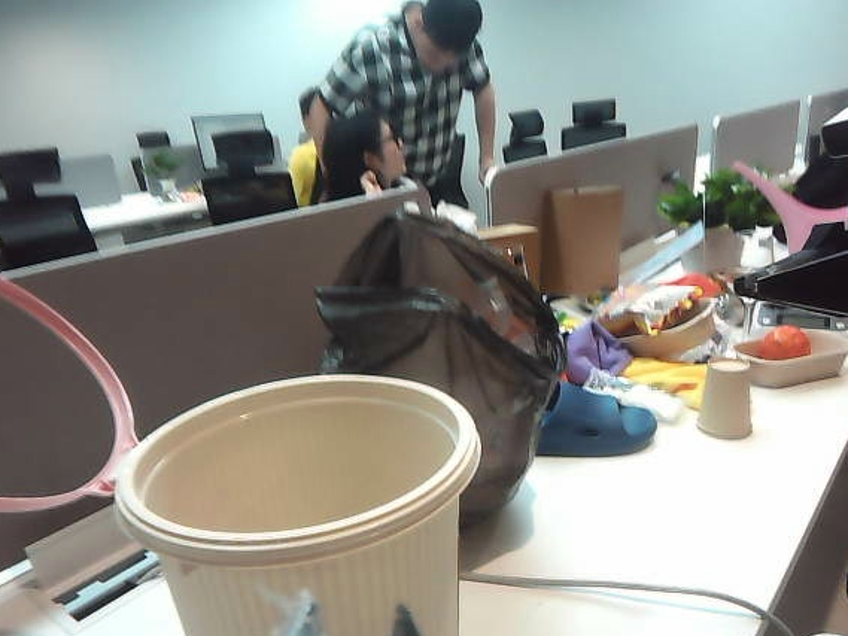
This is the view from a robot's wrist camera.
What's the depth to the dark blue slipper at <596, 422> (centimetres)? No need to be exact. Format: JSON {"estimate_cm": 95}
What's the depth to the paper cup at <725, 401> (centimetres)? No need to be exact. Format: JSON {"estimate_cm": 94}
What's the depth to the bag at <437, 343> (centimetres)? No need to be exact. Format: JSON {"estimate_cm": 62}
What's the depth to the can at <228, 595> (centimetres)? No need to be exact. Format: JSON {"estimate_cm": 40}
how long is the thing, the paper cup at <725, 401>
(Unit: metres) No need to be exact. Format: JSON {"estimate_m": 0.11}
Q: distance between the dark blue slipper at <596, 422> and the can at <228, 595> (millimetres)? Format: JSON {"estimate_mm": 657}
